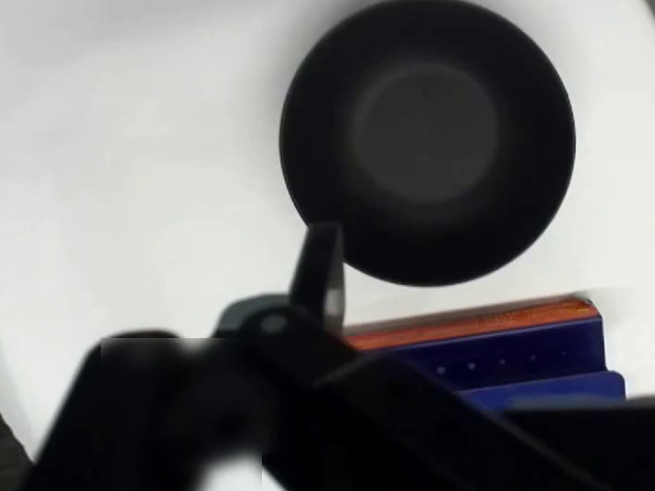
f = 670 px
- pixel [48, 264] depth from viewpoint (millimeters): 535
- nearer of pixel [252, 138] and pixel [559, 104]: pixel [559, 104]
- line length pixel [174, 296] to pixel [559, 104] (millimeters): 311
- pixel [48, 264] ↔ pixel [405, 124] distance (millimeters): 287
